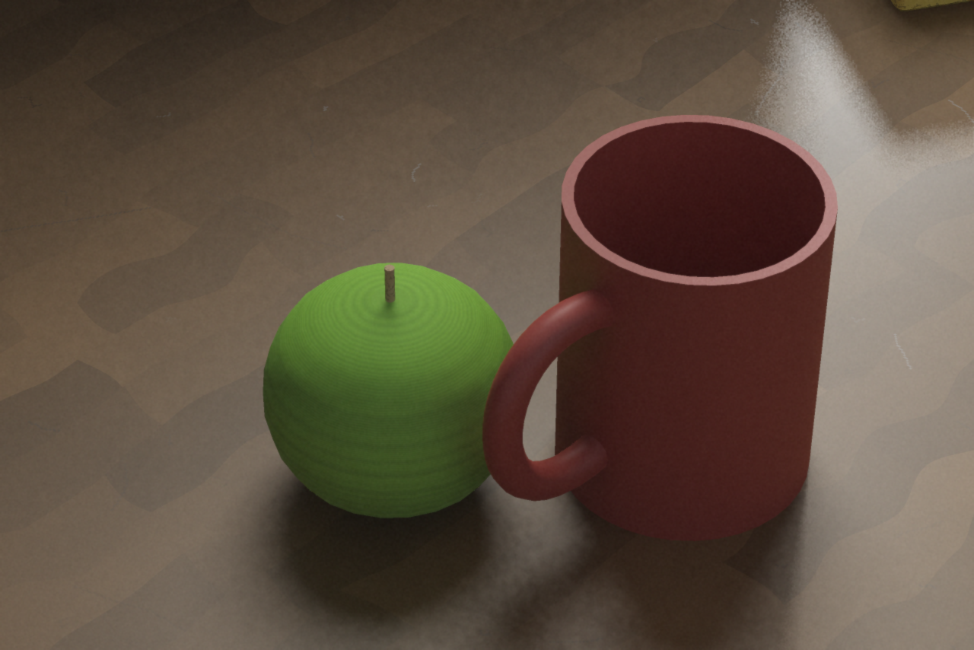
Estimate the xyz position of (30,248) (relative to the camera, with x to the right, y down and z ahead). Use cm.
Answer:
(-13.2, -2.2, 78.6)

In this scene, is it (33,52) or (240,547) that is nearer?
(240,547)

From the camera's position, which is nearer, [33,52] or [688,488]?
[688,488]

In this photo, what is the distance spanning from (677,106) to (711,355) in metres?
0.20

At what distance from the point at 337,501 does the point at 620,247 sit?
0.331 ft

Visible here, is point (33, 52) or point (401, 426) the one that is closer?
point (401, 426)

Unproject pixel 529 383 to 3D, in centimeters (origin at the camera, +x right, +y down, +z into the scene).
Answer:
(1.0, 1.4, 64.6)

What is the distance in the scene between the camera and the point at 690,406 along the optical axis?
0.67 meters

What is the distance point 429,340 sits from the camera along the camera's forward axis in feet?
2.19

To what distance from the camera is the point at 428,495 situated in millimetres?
677

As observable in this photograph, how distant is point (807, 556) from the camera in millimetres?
693

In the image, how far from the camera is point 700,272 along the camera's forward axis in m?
0.72

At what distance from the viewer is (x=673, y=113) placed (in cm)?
83.7

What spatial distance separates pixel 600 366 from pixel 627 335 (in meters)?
0.02

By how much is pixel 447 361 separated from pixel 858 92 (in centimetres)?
23.3

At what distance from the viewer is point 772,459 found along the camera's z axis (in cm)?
68.8

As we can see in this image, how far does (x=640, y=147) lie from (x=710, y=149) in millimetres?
18

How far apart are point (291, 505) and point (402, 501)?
4.2 centimetres

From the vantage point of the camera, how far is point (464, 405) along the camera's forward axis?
2.190 ft

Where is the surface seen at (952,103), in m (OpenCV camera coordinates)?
(0.144, -0.068, 0.841)

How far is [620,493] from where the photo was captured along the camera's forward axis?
693 mm
